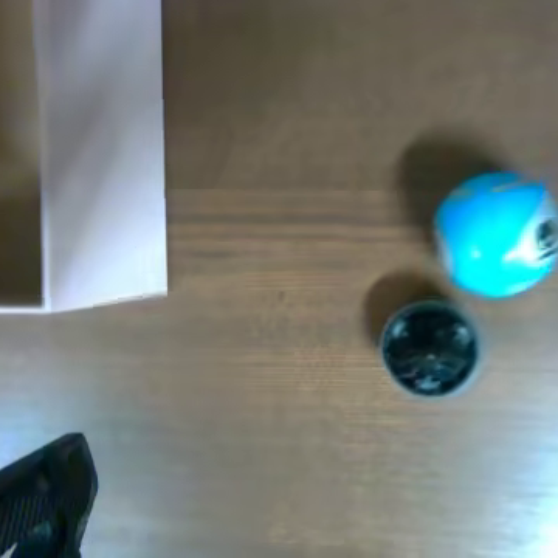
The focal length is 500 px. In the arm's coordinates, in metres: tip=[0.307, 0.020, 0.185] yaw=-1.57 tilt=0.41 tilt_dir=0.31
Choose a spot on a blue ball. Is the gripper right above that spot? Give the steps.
Blue ball: pixel (499, 233)
Spot straight below the gripper: (381, 331)
Offset right in the image ≈ 0.054 m
Offset up in the image ≈ 0.051 m
Image right, in the arm's axes = (cos(yaw), sin(yaw)) = (cos(-1.57), sin(-1.57)) = (0.001, -1.000)
Image up, in the arm's axes = (-sin(yaw), cos(yaw)) = (1.000, 0.001)
Move = offset right * image right + offset up * image up = 0.054 * (0.001, -1.000) + 0.051 * (1.000, 0.001) = (0.051, -0.054) m
Target = tip + move = (0.307, 0.020) + (0.051, -0.054) = (0.358, -0.034) m
Length of the move = sqrt(0.051^2 + (-0.054)^2) = 0.074 m
Lined up (within 0.02 m)? 0.074 >= 0.02, so no
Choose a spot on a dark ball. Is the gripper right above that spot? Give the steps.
Dark ball: pixel (430, 347)
Spot straight below the gripper: (381, 331)
Offset right in the image ≈ 0.026 m
Offset up in the image ≈ -0.007 m
Image right, in the arm's axes = (cos(yaw), sin(yaw)) = (cos(-1.57), sin(-1.57)) = (0.001, -1.000)
Image up, in the arm's axes = (-sin(yaw), cos(yaw)) = (1.000, 0.001)
Move = offset right * image right + offset up * image up = 0.026 * (0.001, -1.000) + (-0.007) * (1.000, 0.001) = (-0.007, -0.026) m
Target = tip + move = (0.307, 0.020) + (-0.007, -0.026) = (0.300, -0.006) m
Length of the move = sqrt((-0.007)^2 + (-0.026)^2) = 0.027 m
Lined up (within 0.02 m)? 0.027 >= 0.02, so no
